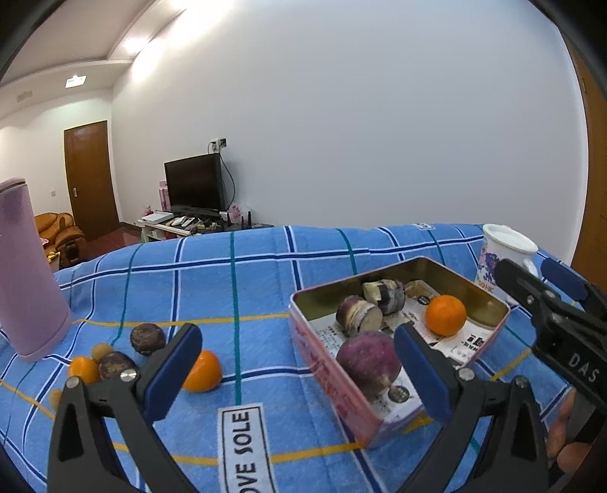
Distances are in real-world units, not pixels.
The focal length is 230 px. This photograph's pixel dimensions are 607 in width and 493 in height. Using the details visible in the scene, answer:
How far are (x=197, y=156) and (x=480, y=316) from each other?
1.902 metres

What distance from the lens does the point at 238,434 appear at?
5.13 inches

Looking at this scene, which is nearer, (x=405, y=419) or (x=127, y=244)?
(x=405, y=419)

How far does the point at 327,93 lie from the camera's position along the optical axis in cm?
107.7

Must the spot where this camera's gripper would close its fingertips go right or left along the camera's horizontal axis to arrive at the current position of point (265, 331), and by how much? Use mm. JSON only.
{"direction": "left", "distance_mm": 33}

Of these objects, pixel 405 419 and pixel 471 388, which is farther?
pixel 405 419

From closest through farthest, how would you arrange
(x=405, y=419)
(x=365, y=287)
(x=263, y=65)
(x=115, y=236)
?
(x=405, y=419) < (x=365, y=287) < (x=263, y=65) < (x=115, y=236)

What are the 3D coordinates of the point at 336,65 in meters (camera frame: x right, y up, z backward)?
(0.227, 1.111, -0.968)

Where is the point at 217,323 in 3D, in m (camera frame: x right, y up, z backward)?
(-0.089, -0.072, -0.244)

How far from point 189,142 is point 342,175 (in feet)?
4.800

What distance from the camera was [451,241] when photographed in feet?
1.092

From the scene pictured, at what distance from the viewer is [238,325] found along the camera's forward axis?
24.4 cm

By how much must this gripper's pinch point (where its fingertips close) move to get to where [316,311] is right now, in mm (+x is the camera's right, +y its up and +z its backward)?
(21, -21, -114)

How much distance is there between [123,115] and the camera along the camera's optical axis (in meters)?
2.276

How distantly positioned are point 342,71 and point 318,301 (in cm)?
134.6

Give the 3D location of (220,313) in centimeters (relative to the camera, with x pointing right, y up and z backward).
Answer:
(-8.9, -6.2, -25.6)

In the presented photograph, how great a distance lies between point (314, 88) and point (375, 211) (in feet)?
2.704

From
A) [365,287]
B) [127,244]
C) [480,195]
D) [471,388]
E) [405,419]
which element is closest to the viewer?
[471,388]

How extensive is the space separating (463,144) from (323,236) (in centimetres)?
108.2

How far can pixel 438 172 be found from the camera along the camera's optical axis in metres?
0.965

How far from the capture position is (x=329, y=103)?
1101 millimetres

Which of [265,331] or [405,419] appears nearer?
[405,419]

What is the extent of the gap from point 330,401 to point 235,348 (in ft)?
0.345

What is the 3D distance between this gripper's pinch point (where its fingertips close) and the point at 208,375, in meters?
0.098

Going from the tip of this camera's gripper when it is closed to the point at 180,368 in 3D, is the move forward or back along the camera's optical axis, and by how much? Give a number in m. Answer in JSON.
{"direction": "back", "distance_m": 0.050}

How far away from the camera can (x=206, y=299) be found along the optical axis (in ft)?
0.874

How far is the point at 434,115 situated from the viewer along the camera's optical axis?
844 millimetres
